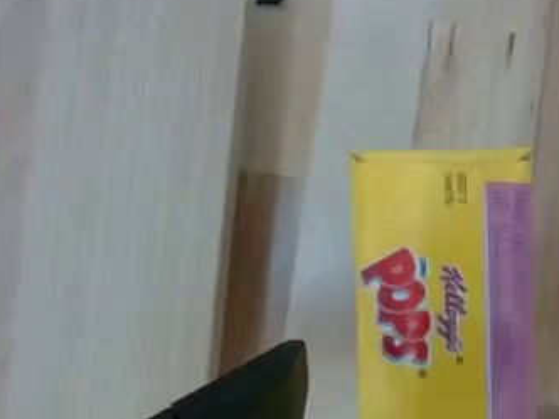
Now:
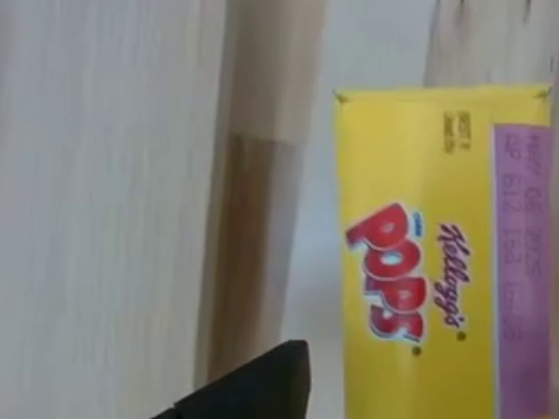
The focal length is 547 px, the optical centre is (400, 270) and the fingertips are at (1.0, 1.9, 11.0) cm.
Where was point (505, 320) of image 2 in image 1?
[497, 346]
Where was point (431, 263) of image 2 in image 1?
[435, 299]
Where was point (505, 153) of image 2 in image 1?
[496, 207]
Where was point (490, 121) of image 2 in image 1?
[483, 180]
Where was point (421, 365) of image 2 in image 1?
[426, 385]
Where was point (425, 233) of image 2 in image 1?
[429, 273]
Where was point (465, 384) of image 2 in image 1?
[463, 400]
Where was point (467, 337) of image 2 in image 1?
[465, 361]
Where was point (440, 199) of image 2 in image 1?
[441, 245]
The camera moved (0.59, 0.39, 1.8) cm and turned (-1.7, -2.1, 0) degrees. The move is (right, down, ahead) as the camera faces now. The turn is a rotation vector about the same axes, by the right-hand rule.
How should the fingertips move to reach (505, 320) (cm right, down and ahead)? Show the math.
In image 1: (497, 346)
Lens distortion: small
Corrected for the turn = (497, 346) rotated by (1.7, 2.1, 0) degrees = (517, 330)
Shift in x = 517 − 505 = 12 px
Pixels from centre = 517 − 400 = 117 px
Depth = (focal length × move right − pixels from centre × move ahead) ÷ shift = (547 × 0.59 − 117 × 1.8) ÷ 12 = (322.73 − 210.6) ÷ 12 = 112.13 ÷ 12 = 9.3 cm
Right of the camera = (x − centre x) × depth ÷ focal length = (505 − 400) × 9.3 ÷ 547 = 1.8 cm
Down from the camera = (y − centre y) × depth ÷ focal length = (320 − 270) × 9.3 ÷ 547 = 0.9 cm
Offset = (right, down, depth) − fingertips = (1.8, 0.9, 9.3) − (1.0, 1.9, 11.0) = (0.8, -1.0, -1.7) cm
Is that point where the fingertips would close? maybe
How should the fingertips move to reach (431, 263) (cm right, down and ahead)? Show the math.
In image 1: (435, 299)
Lens distortion: small
Corrected for the turn = (435, 299) rotated by (1.7, 2.1, 0) degrees = (455, 283)
Shift in x = 455 − 431 = 24 px
Pixels from centre = 455 − 400 = 55 px
Depth = (focal length × move right − pixels from centre × move ahead) ÷ shift = (547 × 0.59 − 55 × 1.8) ÷ 24 = (322.73 − 99) ÷ 24 = 223.73 ÷ 24 = 9.3 cm
Right of the camera = (x − centre x) × depth ÷ focal length = (431 − 400) × 9.3 ÷ 547 = 0.5 cm
Down from the camera = (y − centre y) × depth ÷ focal length = (263 − 270) × 9.3 ÷ 547 = -0.1 cm
Offset = (right, down, depth) − fingertips = (0.5, -0.1, 9.3) − (1.0, 1.9, 11.0) = (-0.5, -2.0, -1.7) cm
Is that point where the fingertips would close? no
